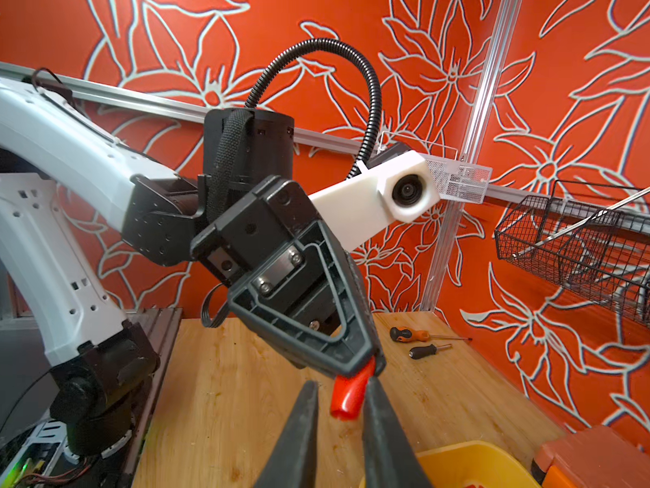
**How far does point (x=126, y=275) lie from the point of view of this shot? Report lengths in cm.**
63.4cm

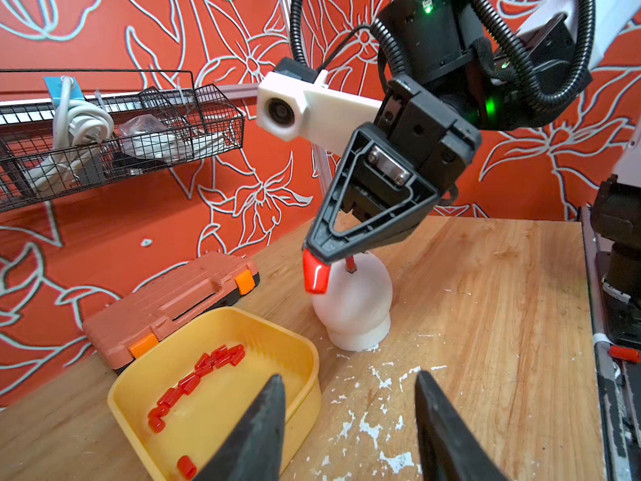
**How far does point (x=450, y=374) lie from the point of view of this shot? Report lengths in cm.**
30.9cm

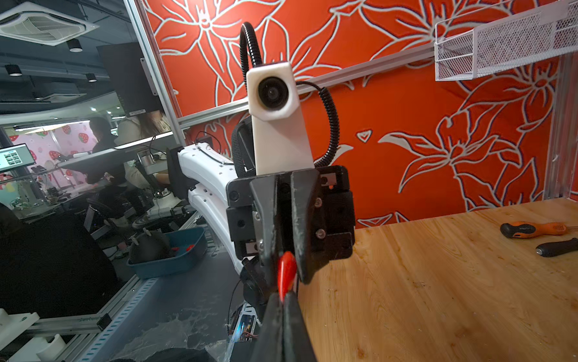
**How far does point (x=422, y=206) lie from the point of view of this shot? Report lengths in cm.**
70.4cm

